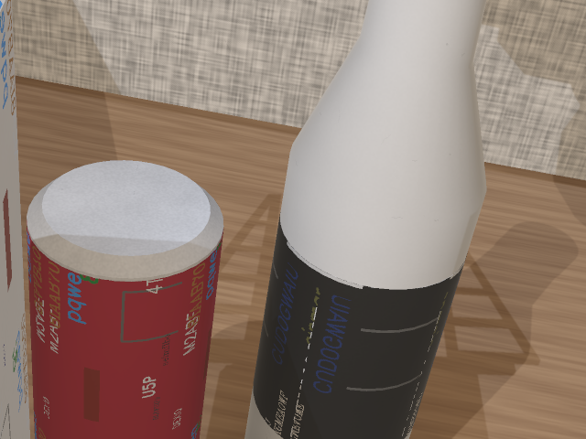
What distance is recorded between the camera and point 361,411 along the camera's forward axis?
293mm

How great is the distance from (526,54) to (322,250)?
1.240 feet

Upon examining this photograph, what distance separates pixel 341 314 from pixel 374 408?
41 millimetres

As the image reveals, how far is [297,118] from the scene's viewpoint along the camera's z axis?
640 millimetres

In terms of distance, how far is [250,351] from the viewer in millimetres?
400

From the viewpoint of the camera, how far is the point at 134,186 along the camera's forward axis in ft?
0.835

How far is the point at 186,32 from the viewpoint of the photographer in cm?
61.4

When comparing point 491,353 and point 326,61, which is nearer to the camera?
point 491,353

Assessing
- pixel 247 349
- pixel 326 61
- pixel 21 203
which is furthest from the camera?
pixel 326 61

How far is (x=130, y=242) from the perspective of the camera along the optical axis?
23.4 centimetres

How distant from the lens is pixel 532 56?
0.593m

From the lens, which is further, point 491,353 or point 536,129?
point 536,129

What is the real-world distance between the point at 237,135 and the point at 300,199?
0.958 feet

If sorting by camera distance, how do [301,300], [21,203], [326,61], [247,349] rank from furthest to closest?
1. [326,61]
2. [21,203]
3. [247,349]
4. [301,300]

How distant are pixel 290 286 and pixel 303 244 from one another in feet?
0.059

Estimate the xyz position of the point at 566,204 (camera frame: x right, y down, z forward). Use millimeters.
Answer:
(161, -9, 537)

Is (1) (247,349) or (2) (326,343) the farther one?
(1) (247,349)

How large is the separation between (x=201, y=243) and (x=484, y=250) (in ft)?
0.912

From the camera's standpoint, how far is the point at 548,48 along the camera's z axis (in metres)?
0.588

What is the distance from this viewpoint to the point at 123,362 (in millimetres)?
245

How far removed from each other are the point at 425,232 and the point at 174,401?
0.087 metres

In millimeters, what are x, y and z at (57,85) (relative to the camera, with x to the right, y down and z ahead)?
(-148, -84, 569)

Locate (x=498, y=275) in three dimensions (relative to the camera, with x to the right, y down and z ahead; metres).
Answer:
(0.106, 0.029, 0.470)
